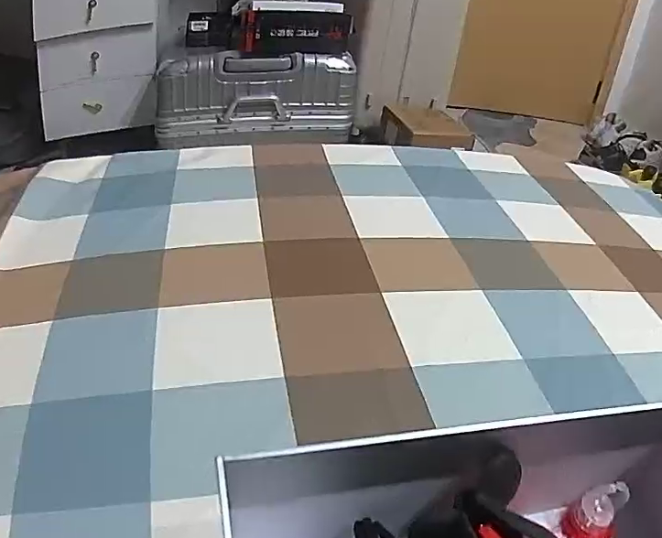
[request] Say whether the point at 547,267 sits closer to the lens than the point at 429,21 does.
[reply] yes
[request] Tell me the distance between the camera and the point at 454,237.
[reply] The picture puts the point at 454,237 at a depth of 396 millimetres.
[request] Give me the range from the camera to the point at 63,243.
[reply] Seen from the camera, the point at 63,243 lies at a depth of 361 millimetres.
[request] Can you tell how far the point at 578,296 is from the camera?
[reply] The point at 578,296 is at a depth of 350 millimetres.
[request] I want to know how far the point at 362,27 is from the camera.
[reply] The camera sees the point at 362,27 at a depth of 1473 millimetres.
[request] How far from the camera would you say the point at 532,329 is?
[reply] Relative to the camera, the point at 532,329 sits at a depth of 313 millimetres.
